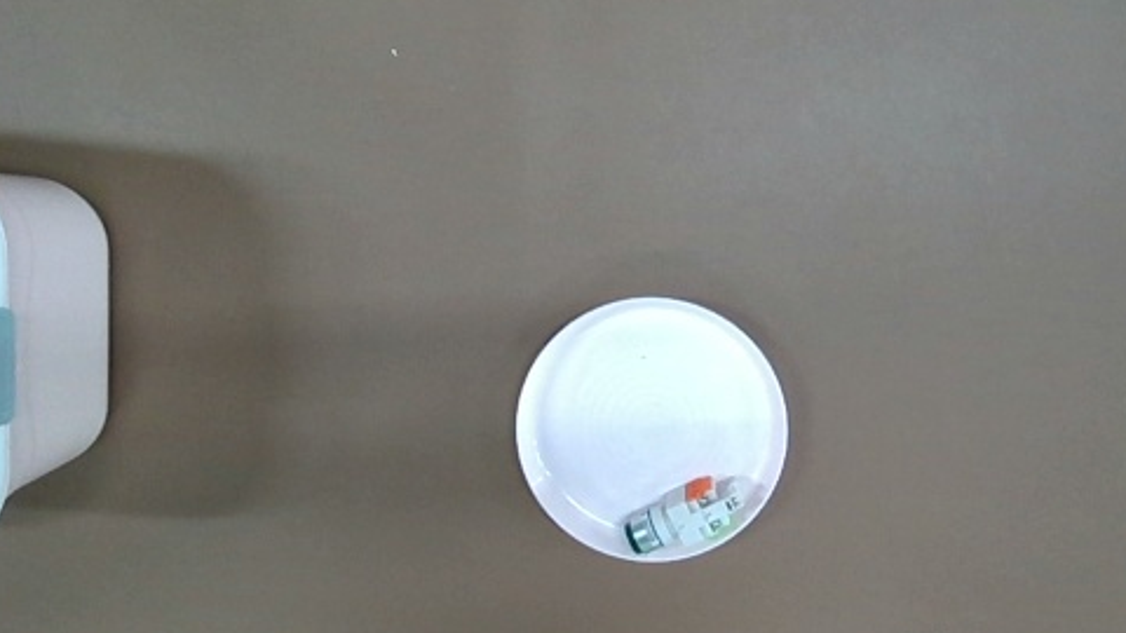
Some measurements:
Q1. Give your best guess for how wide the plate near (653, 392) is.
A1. 18.5 centimetres

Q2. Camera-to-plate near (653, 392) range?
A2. 62.8 centimetres

